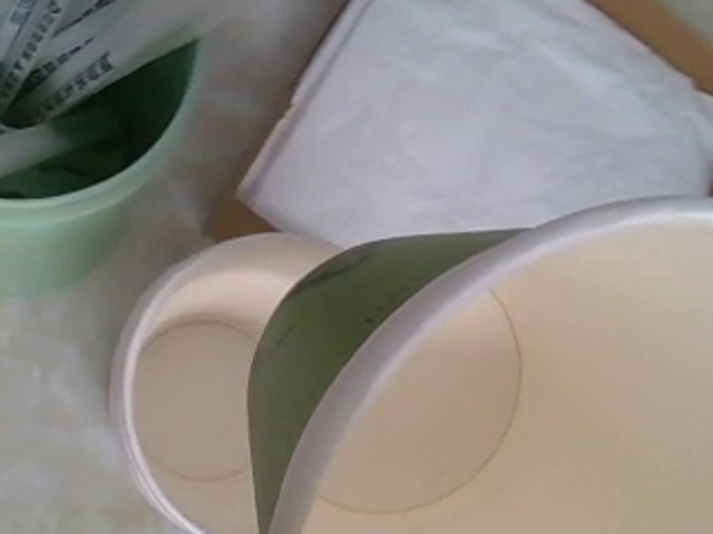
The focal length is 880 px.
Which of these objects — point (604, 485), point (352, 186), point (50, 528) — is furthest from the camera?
point (352, 186)

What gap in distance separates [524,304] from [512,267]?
0.086 metres

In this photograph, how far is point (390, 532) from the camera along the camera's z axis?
176 millimetres

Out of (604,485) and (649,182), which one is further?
(649,182)

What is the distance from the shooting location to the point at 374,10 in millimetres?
414

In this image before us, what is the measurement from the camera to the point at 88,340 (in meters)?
0.370

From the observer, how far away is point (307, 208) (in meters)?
0.382

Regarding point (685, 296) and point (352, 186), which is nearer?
point (685, 296)

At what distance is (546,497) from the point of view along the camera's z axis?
0.556 ft

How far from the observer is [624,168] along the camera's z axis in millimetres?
449

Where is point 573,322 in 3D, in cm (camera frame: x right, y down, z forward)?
(3.8, 1.0, 16.0)

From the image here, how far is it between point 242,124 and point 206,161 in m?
0.026

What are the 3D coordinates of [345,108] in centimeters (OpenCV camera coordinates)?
(-0.6, -7.1, 39.8)

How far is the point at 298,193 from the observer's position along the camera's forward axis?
38.1 centimetres

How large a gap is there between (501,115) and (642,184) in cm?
8.2

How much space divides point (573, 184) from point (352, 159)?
0.372 ft

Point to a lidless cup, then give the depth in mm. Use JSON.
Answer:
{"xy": [640, 515], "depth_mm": 154}

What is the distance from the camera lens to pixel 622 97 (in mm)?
455
